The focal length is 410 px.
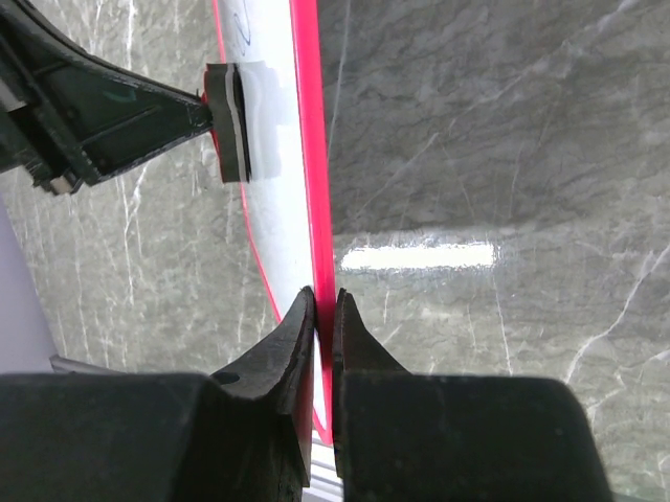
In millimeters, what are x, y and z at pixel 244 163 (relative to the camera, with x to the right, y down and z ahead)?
(-66, -57, 275)

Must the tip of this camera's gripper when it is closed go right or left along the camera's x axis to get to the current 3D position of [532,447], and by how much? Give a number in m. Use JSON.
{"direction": "right", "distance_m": 0.019}

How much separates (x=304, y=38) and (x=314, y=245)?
2.17 inches

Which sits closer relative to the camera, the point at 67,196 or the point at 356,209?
the point at 356,209

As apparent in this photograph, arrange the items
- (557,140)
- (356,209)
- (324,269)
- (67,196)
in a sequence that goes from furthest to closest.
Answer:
(67,196)
(356,209)
(557,140)
(324,269)

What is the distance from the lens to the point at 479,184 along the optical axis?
0.906 feet

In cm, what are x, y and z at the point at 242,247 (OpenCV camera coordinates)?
(-10.1, -0.2, 41.3)

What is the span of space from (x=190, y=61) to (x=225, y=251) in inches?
7.31

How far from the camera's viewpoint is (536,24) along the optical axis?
23.5 centimetres

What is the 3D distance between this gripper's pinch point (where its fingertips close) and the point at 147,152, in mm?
173

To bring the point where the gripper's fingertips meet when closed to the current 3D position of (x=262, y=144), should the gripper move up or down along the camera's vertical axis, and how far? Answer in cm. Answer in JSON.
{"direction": "up", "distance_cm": 7.4}

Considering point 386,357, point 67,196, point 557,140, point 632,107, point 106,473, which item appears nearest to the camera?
point 106,473

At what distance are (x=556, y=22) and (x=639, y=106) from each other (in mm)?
65

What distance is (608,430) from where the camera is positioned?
27.6cm

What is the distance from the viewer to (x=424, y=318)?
1.072ft

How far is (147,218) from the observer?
0.485 metres

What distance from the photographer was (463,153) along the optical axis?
0.907 feet

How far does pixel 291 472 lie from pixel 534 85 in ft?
0.833

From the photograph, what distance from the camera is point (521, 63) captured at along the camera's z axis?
244mm

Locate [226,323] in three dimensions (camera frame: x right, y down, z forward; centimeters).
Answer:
(-13.1, 8.4, 46.1)

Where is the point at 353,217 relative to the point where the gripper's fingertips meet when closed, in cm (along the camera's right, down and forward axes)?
(1.3, -4.4, 18.6)

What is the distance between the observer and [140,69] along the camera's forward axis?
1.377ft

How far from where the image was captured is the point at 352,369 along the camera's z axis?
3.08 inches

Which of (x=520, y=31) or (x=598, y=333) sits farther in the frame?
(x=598, y=333)

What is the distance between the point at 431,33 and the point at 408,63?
23mm

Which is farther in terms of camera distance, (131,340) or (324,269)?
(131,340)

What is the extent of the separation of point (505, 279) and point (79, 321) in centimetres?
67.0
